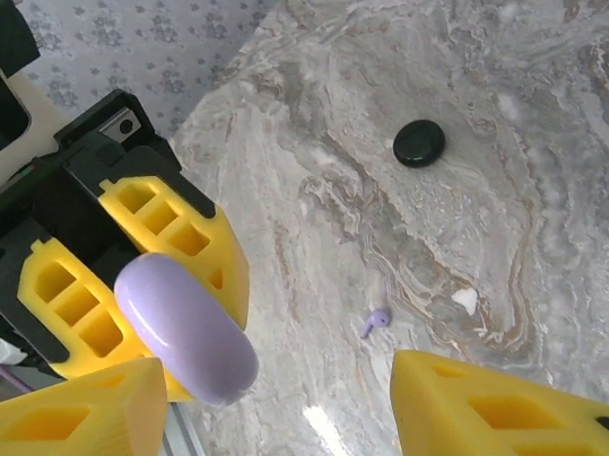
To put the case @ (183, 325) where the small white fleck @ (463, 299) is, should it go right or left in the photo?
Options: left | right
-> right
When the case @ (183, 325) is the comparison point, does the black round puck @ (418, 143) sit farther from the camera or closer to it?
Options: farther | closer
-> farther
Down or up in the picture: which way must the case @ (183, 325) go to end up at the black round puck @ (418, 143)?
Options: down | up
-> up
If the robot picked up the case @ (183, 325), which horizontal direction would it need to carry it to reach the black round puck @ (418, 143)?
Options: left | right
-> right
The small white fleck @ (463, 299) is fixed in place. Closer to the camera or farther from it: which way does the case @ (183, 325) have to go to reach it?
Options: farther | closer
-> farther
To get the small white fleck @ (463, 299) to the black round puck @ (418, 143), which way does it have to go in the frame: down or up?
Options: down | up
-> up
